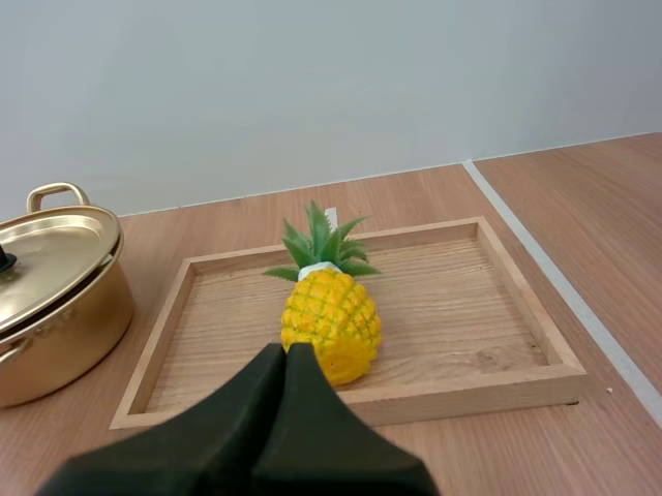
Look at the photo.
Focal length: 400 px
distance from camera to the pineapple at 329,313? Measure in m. approximately 0.212 metres
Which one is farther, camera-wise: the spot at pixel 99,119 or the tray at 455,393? the spot at pixel 99,119
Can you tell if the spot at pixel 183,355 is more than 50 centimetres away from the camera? no
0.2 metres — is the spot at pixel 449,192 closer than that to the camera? no
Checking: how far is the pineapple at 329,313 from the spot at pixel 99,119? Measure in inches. approximately 14.3 inches
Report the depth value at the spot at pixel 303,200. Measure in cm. approximately 45.6 centimetres
